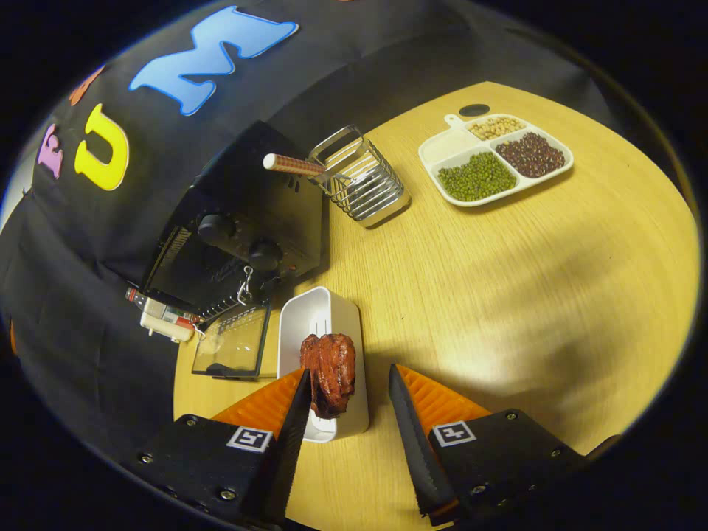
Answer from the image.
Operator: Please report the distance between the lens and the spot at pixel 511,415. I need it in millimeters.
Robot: About 61 millimeters.
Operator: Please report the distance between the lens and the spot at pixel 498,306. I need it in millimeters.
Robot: About 144 millimeters.
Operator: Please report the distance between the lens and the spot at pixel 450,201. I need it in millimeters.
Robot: About 193 millimeters.
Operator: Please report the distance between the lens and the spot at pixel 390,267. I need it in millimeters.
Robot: About 226 millimeters.
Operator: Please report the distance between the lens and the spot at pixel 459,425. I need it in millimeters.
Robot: About 63 millimeters.
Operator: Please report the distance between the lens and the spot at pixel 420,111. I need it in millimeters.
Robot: About 325 millimeters.
